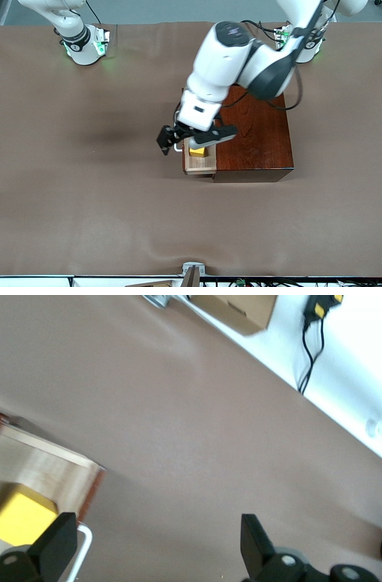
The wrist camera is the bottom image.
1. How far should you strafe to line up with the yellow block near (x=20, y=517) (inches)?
left by 6.2
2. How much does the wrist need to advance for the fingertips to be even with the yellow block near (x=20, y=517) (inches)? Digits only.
5.2
